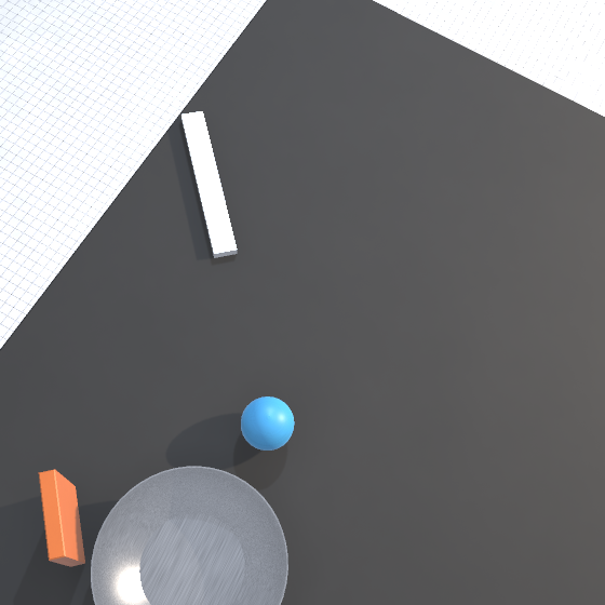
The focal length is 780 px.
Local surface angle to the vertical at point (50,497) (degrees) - 90°
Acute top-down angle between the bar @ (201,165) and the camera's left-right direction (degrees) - 76°
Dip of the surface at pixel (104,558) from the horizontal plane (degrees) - 55°
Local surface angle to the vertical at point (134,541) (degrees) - 52°
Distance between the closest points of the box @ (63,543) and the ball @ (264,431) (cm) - 12.6 cm
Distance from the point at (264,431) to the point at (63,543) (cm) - 15.4 cm
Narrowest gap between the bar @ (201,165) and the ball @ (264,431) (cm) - 13.0 cm
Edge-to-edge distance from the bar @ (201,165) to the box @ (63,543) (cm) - 20.9 cm
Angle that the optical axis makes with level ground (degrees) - 68°
